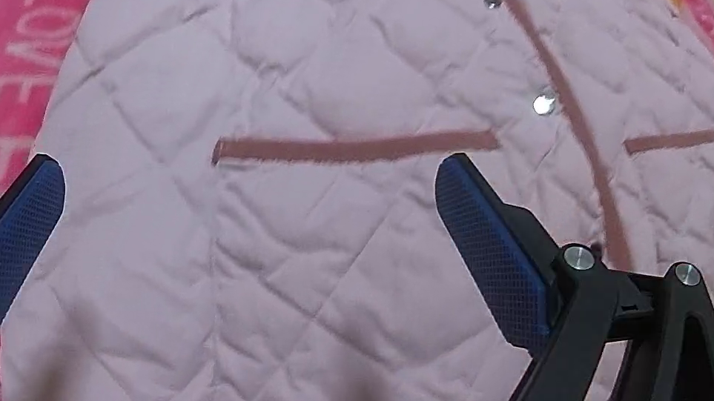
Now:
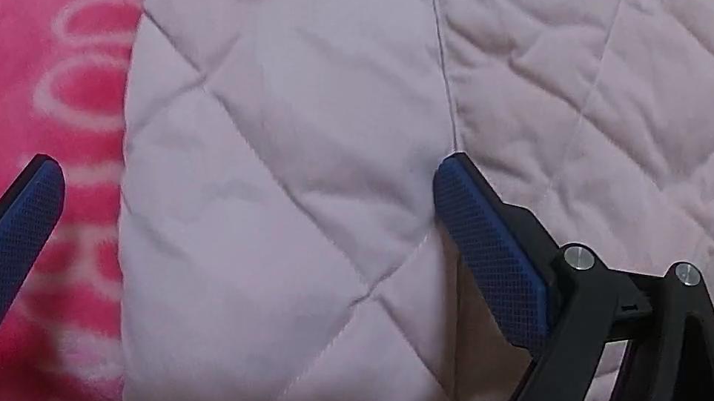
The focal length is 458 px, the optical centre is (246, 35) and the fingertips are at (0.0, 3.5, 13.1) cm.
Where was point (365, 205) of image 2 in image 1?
[140, 365]
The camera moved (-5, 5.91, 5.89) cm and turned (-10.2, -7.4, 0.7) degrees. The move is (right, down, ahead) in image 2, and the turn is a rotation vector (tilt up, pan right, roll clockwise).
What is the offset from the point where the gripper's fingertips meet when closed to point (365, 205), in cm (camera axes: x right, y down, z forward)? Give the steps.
In image 1: (140, 365)
Lens distortion: too large to triangulate
Depth by eye: about 10.5 cm
Right of the camera: about 2.9 cm
Down from the camera: about 4.2 cm
Offset = (right, down, depth) - fingertips = (2.9, 4.2, 10.5) - (0.0, 3.5, 13.1) = (2.9, 0.7, -2.6) cm
Is that point where the fingertips would close? maybe
